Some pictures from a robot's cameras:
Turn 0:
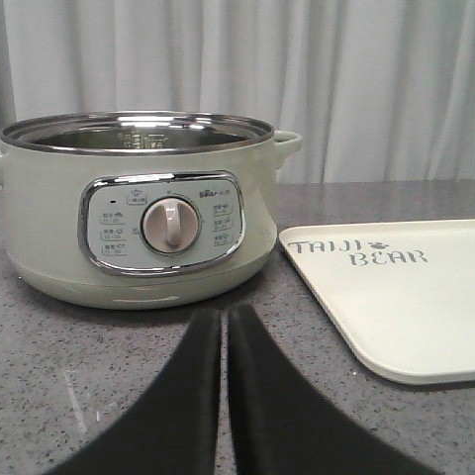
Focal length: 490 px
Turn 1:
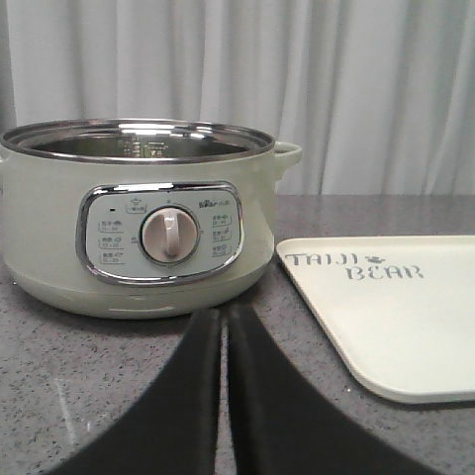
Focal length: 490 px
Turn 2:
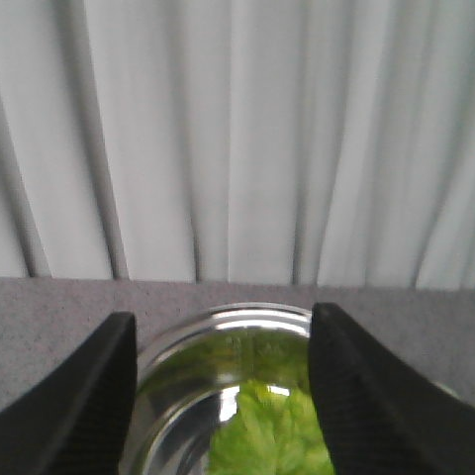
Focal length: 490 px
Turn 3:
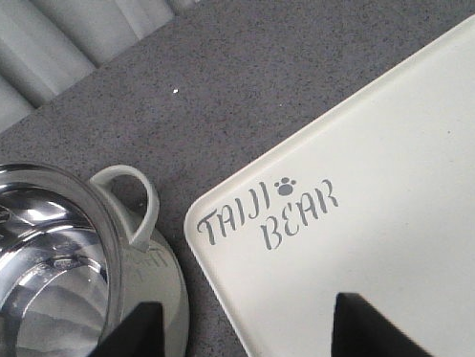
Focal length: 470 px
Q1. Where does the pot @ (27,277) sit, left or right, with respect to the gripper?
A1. left

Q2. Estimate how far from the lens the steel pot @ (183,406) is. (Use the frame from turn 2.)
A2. 0.43 meters

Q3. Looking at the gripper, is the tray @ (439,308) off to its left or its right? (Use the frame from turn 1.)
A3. right

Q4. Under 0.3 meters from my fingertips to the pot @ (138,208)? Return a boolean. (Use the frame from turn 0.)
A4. true

